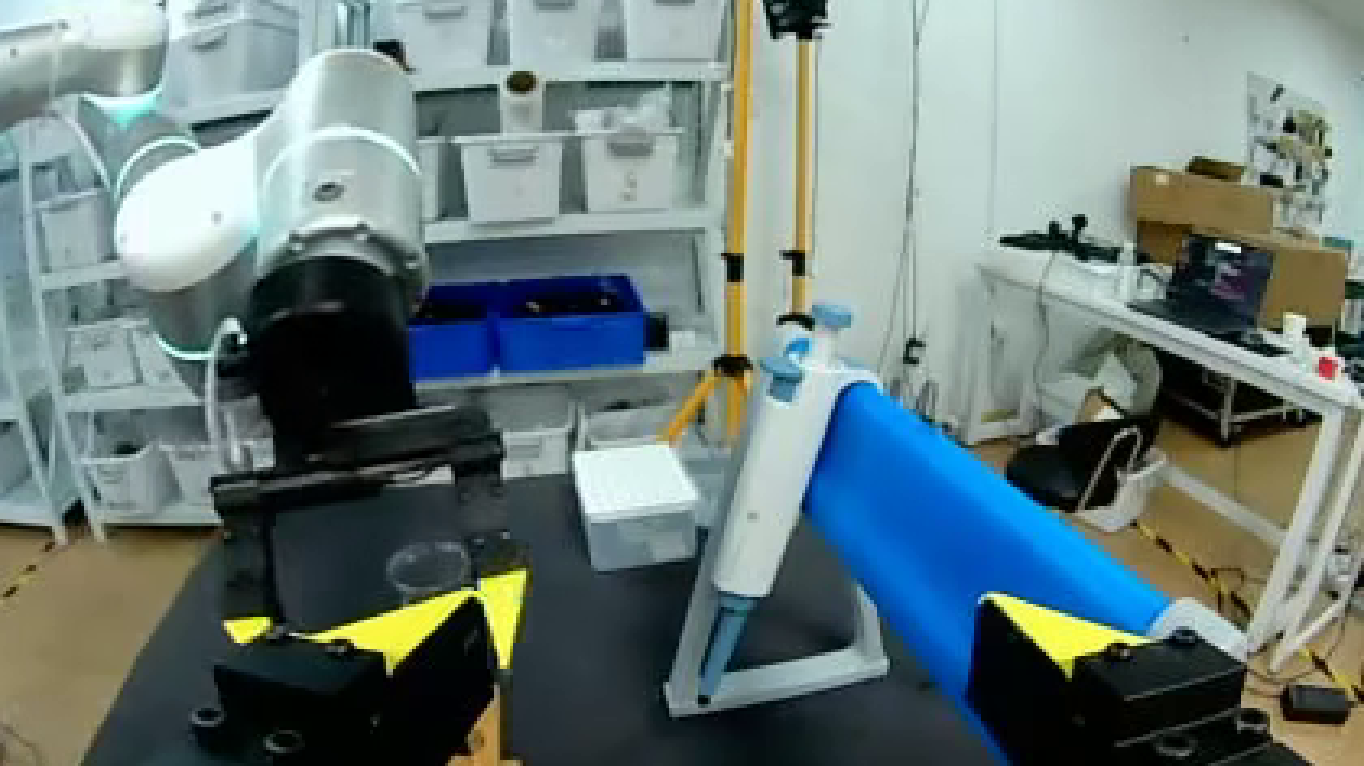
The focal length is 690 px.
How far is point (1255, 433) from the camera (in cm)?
264.0
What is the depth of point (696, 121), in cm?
221.9
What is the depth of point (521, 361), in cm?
180.9
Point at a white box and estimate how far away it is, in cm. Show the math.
Pixel: (638, 498)
Opposite edges: (583, 514), (695, 496)
Size in the image = √((695 - 583)² + (514 - 496)²) = 113 px
Real size ≈ 10.2 cm
Distance = focal length · real size / size in the image = 690 · 10.2 / 113 = 62.3 cm
